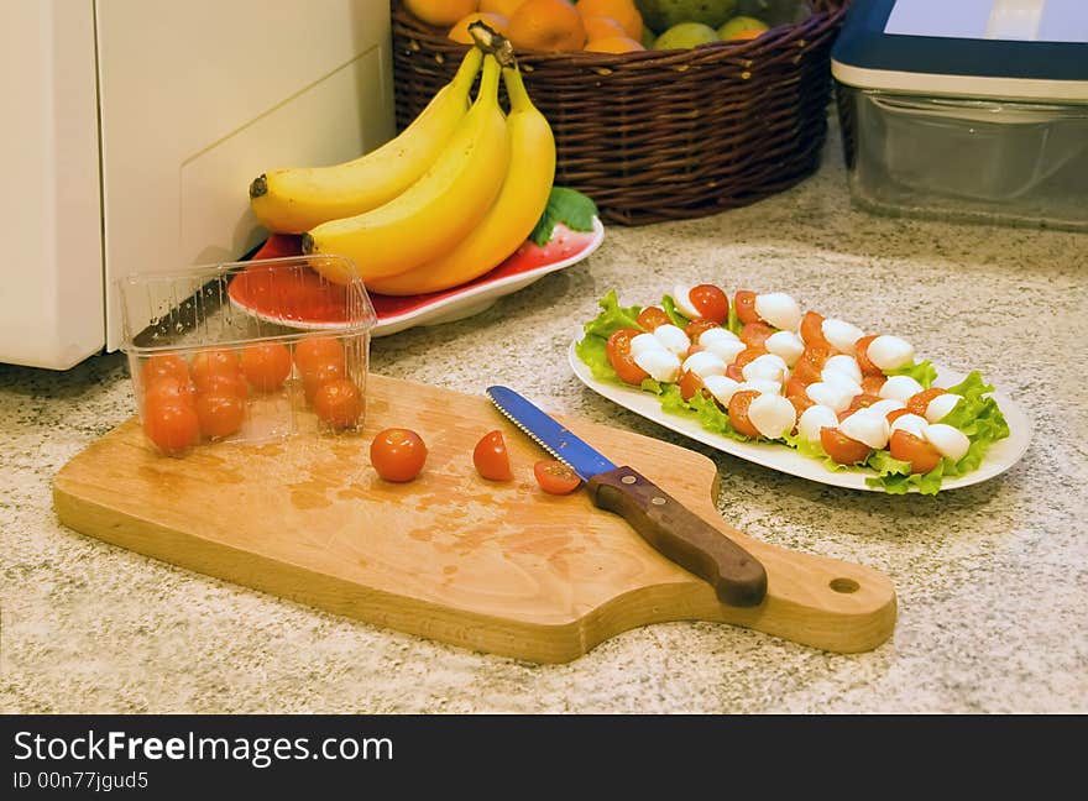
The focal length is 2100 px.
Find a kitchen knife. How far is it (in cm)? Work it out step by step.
Position in the image: (646, 506)
Edge pixels: (487, 387), (762, 597)
Apparent size = √((762 - 487)² + (597 - 387)²) = 346 px
True size ≈ 17.2 cm
Distance = focal length × true size / apparent size = 2100 × 17.2 / 346 = 104.4 cm
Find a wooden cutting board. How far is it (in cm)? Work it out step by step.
Position in the image: (449, 535)
Edge pixels: (59, 480), (894, 597)
Apparent size = √((894 - 59)² + (597 - 480)²) = 843 px
True size ≈ 42.4 cm
Distance = focal length × true size / apparent size = 2100 × 42.4 / 843 = 105.6 cm
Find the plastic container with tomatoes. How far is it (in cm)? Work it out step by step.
Position in the image: (246, 352)
Edge pixels: (130, 357), (367, 345)
Apparent size = √((367 - 130)² + (357 - 345)²) = 237 px
True size ≈ 13.1 cm
Distance = focal length × true size / apparent size = 2100 × 13.1 / 237 = 116.1 cm
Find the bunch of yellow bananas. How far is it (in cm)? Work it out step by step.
Position in the image: (425, 190)
Edge pixels: (270, 230), (552, 136)
Apparent size = √((552 - 270)² + (230 - 136)²) = 297 px
True size ≈ 18.3 cm
Distance = focal length × true size / apparent size = 2100 × 18.3 / 297 = 129.4 cm
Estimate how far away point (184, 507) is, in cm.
107.7
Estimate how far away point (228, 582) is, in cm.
106.2
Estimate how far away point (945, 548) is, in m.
1.082
